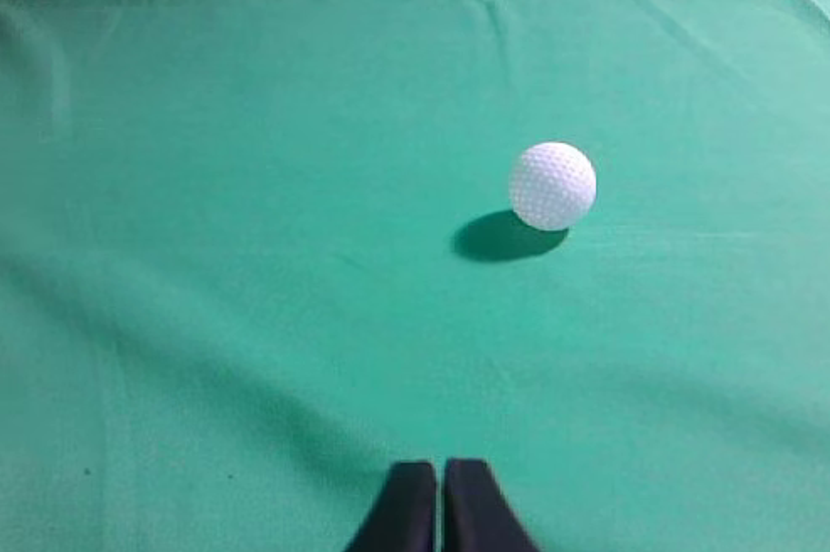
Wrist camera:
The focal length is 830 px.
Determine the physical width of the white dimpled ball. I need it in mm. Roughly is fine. 34 mm.
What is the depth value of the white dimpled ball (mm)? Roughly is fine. 329 mm.
